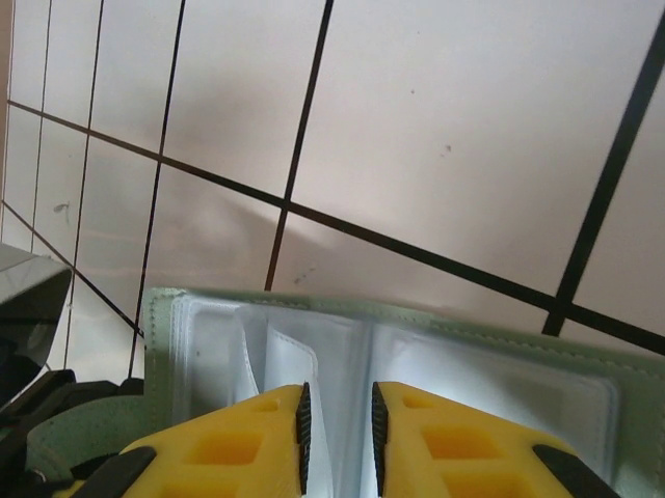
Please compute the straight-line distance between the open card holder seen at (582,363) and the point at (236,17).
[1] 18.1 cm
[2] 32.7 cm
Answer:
[1]
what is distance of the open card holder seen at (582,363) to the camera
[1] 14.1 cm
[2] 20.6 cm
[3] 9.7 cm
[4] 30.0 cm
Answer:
[3]
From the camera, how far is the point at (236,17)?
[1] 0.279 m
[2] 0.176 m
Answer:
[2]
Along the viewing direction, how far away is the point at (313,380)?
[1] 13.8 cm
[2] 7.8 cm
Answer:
[1]
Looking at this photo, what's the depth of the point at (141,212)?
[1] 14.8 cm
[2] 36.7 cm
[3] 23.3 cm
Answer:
[3]
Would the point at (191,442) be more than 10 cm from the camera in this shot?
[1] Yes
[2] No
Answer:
[2]
